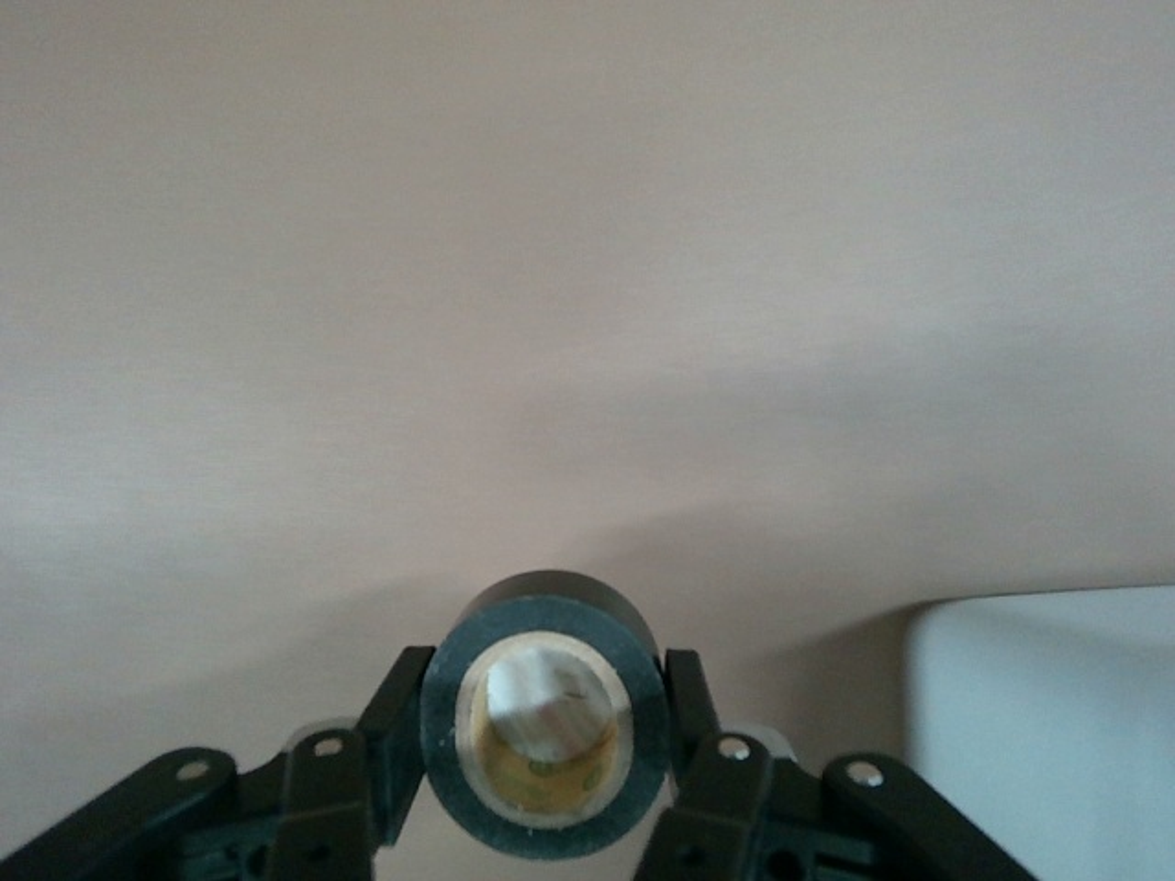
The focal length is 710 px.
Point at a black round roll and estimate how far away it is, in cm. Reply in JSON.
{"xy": [544, 711], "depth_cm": 14.9}
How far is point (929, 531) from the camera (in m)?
0.252
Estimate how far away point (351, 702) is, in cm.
22.2
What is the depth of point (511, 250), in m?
0.230
